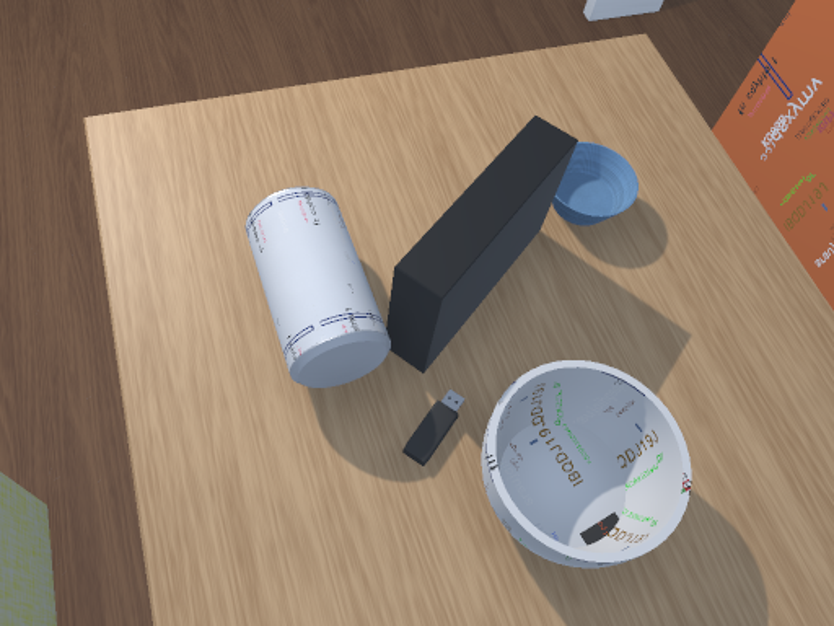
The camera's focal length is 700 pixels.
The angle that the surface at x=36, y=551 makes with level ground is 90 deg.
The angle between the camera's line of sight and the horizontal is 60 deg.
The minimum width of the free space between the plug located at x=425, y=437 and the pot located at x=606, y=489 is 3 cm.
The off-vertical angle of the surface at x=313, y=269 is 85 deg.
